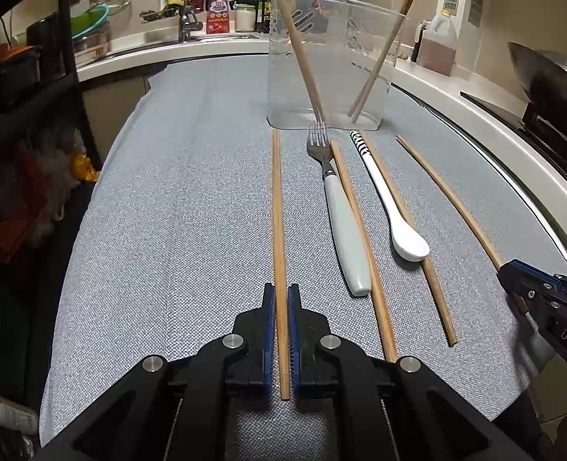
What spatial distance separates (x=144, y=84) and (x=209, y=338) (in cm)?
75.4

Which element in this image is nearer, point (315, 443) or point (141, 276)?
point (315, 443)

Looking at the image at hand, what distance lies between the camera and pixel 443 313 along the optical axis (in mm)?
123

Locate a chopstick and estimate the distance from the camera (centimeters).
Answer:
[278, 214], 17.4 centimeters

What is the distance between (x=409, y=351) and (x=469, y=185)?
0.216m

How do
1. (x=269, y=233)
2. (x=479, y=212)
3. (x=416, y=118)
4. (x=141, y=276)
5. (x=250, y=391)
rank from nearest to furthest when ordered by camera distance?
(x=250, y=391) → (x=141, y=276) → (x=269, y=233) → (x=479, y=212) → (x=416, y=118)

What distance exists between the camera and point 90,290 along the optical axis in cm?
11.8

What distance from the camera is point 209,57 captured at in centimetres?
58.0

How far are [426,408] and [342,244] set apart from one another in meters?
0.110

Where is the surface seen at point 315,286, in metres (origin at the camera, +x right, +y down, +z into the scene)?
(0.017, 0.030, 0.138)

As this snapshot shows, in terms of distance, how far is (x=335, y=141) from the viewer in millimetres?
251

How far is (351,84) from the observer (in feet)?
0.816

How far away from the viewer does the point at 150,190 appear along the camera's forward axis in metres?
0.182

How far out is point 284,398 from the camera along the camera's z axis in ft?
0.312

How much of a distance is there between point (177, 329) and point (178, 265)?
0.129ft

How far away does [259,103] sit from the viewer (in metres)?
0.320

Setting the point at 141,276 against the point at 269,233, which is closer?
the point at 141,276

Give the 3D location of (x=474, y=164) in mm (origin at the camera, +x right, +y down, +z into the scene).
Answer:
(255, -87, 267)
